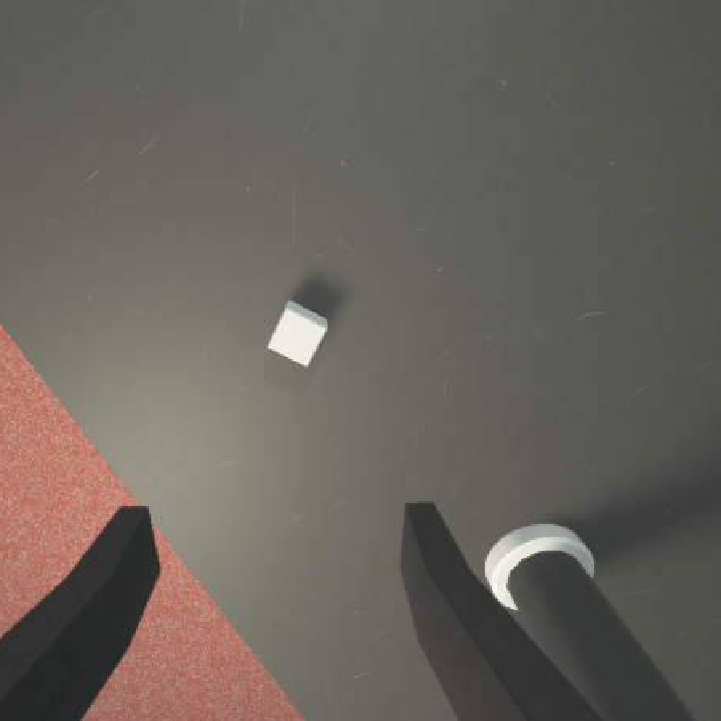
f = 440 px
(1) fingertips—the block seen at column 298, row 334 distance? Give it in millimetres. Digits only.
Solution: 185
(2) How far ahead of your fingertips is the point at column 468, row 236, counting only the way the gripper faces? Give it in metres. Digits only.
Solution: 0.210
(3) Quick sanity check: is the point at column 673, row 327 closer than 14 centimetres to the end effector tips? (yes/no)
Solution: No.
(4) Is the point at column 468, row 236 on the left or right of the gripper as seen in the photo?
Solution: right
